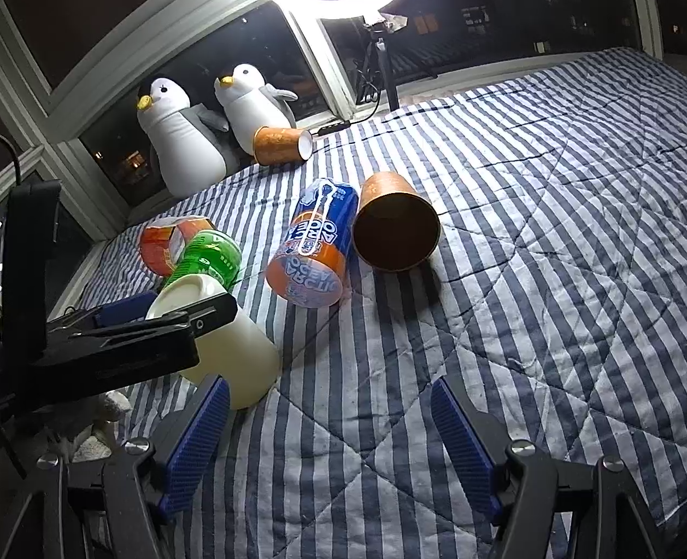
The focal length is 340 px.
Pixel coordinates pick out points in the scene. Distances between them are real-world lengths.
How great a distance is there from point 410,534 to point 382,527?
1.8 cm

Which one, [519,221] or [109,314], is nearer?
[109,314]

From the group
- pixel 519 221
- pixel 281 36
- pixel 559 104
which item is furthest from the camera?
pixel 281 36

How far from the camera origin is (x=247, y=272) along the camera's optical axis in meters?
0.387

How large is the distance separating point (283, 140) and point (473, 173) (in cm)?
31.7

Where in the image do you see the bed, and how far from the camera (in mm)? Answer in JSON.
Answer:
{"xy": [573, 267], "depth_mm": 226}

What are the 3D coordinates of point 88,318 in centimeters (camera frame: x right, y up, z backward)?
(-17.4, -2.5, -18.1)

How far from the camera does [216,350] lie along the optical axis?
221 mm

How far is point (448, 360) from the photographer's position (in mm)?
221

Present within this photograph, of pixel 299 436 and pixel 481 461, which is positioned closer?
pixel 481 461

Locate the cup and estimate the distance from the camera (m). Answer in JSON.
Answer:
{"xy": [229, 342], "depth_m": 0.226}

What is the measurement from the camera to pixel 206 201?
0.611 m

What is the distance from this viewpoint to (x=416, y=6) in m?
0.521

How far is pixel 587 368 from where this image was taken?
0.563 ft

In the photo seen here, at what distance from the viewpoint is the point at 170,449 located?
0.232 ft

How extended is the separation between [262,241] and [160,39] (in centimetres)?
53.8

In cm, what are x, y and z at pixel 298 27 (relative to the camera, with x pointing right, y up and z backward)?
(-8.3, 50.1, -52.9)

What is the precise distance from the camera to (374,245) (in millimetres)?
299

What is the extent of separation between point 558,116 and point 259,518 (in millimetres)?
577
